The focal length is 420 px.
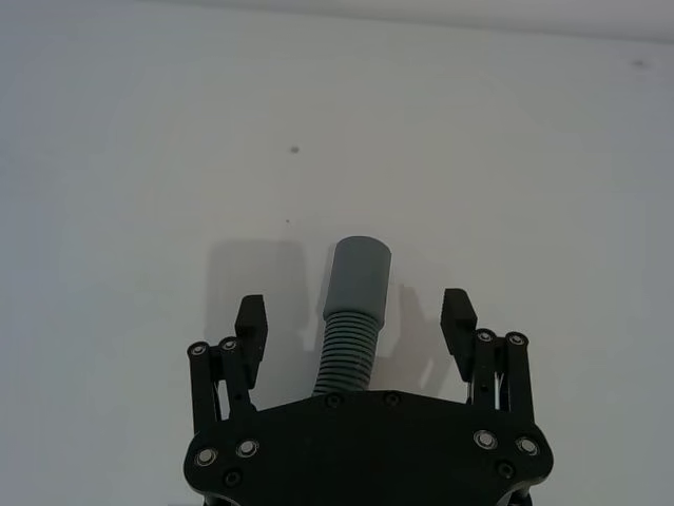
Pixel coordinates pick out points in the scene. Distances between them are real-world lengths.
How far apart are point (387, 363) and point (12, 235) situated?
0.644ft

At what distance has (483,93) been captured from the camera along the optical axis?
0.835 ft

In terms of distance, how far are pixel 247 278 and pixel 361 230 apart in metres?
0.060

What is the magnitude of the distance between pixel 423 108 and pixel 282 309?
14.9cm

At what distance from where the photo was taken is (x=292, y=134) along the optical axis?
0.238m

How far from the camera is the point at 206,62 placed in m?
0.273

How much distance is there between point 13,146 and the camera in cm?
24.0

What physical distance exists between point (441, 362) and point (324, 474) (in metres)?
0.102

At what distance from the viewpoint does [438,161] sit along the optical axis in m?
0.229

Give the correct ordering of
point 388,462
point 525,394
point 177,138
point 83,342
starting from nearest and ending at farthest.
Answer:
point 388,462 < point 525,394 < point 83,342 < point 177,138

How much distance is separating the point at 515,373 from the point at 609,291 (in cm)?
10.2

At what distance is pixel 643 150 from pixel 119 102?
31.9 centimetres

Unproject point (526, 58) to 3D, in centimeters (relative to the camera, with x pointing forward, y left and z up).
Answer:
(27.1, -12.5, 12.9)

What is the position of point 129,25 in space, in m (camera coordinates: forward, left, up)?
(0.297, 0.150, 0.165)

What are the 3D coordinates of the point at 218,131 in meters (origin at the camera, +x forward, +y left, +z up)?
(0.241, 0.069, 0.071)

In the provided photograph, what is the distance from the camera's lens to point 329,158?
22.8cm

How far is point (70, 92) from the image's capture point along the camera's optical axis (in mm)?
262

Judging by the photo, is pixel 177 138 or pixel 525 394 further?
pixel 177 138

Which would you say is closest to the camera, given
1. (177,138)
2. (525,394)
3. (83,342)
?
(525,394)

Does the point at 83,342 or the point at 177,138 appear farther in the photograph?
the point at 177,138

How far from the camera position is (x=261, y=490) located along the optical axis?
0.093m

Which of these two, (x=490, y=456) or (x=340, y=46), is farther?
(x=340, y=46)

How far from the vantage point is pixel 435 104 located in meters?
0.249
